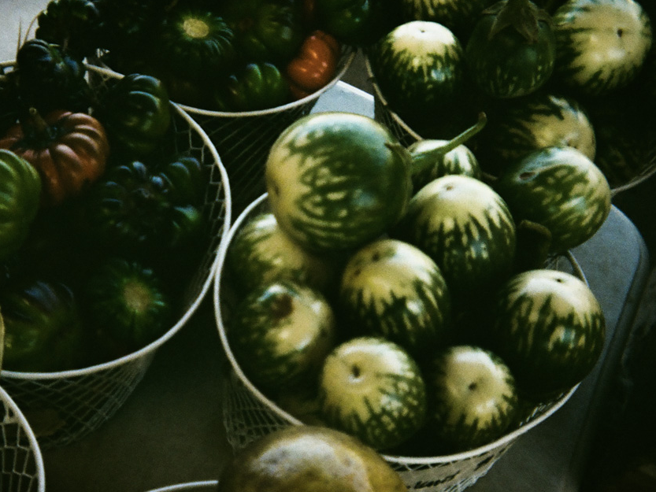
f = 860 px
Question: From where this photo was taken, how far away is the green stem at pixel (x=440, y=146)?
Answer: 53.0 cm

